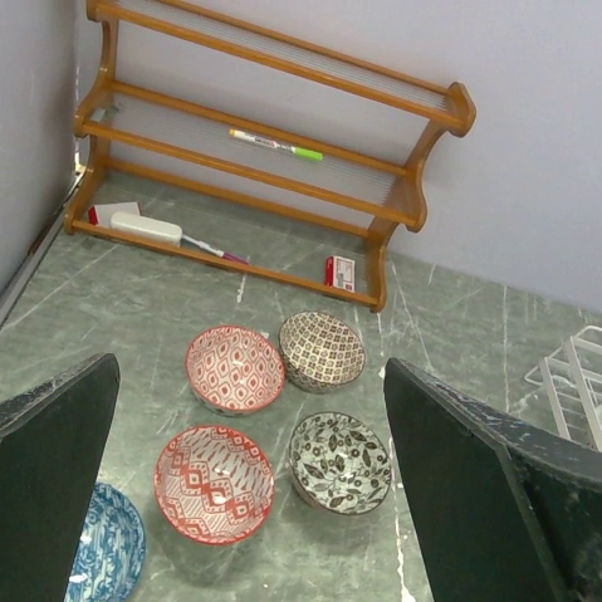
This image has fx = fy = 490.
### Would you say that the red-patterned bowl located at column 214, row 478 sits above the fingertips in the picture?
no

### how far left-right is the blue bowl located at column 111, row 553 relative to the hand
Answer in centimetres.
13.3 cm to the left

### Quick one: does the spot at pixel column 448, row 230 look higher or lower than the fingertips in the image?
higher

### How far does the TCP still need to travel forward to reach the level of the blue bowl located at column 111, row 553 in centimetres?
3.2 cm

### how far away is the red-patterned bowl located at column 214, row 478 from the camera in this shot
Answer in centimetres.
52.6 cm

